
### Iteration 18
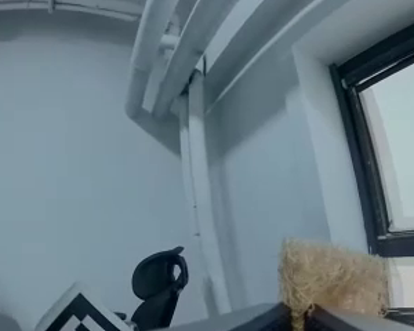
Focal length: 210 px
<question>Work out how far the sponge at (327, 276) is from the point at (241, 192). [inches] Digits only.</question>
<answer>42.6</answer>

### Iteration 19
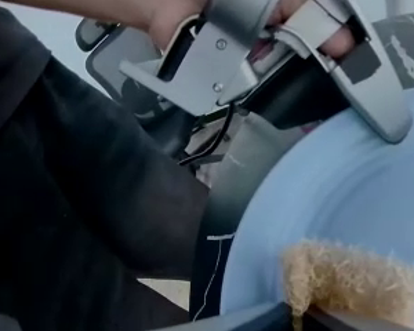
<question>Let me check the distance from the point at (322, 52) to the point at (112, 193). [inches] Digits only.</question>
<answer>11.2</answer>
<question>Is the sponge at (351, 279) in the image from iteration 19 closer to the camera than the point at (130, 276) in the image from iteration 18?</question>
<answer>Yes</answer>
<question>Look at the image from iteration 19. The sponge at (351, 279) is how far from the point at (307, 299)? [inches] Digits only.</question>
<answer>1.0</answer>
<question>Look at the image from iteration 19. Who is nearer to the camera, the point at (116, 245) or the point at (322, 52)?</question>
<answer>point at (322, 52)</answer>
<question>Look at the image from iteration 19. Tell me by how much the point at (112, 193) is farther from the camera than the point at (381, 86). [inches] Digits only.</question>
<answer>8.1</answer>
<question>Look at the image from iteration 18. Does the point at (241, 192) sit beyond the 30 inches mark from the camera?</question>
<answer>Yes</answer>
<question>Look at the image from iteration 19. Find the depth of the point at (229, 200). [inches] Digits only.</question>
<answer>7.2</answer>
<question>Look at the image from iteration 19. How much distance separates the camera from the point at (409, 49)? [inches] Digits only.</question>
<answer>6.6</answer>
